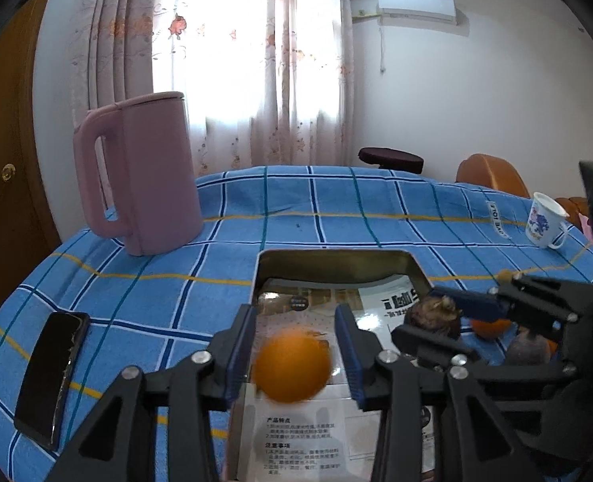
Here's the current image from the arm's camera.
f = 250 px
What's the length of the vector from the desk located at (340, 200) to the pink jug located at (139, 172)? 306 millimetres
Check which of the metal tray located at (332, 257) and the point at (468, 160) is farther from the camera. the point at (468, 160)
Could you check if the pink jug located at (139, 172) is closer to the camera than 600 millimetres? Return a boolean. true
